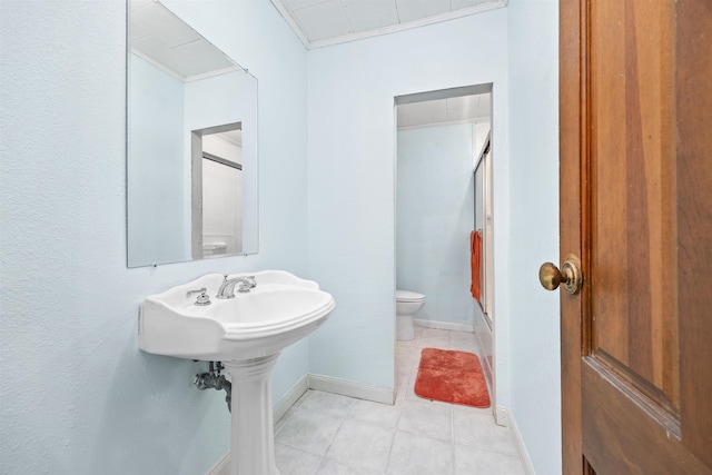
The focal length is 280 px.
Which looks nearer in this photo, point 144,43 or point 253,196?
point 144,43

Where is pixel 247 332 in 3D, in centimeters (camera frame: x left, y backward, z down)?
(29, -74, 25)

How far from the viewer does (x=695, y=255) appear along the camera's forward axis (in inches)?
10.1

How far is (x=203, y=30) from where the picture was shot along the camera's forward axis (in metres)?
1.12

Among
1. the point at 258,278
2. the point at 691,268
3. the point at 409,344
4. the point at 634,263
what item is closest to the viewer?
the point at 691,268

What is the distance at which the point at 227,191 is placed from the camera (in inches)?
50.0

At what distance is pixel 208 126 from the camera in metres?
1.19

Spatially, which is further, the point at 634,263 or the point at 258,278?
the point at 258,278

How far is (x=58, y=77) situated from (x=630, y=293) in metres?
1.23

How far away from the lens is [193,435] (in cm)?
104

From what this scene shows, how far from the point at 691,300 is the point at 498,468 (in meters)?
1.40

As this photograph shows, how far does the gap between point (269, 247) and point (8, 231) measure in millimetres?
944

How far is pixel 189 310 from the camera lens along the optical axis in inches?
35.6

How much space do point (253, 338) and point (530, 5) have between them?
164 cm

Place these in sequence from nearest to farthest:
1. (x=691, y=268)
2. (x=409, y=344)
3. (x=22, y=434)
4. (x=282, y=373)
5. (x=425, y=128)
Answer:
(x=691, y=268) → (x=22, y=434) → (x=282, y=373) → (x=409, y=344) → (x=425, y=128)

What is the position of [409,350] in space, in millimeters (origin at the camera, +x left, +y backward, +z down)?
(-472, -2439, 993)

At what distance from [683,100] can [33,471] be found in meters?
1.31

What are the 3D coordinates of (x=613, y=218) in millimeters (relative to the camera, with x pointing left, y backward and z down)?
(-357, -387, -26)

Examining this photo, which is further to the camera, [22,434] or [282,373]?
[282,373]

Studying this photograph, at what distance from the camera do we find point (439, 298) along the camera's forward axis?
3000 mm

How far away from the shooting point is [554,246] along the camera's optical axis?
916 millimetres

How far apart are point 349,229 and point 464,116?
195 centimetres

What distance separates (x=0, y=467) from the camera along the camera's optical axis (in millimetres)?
592
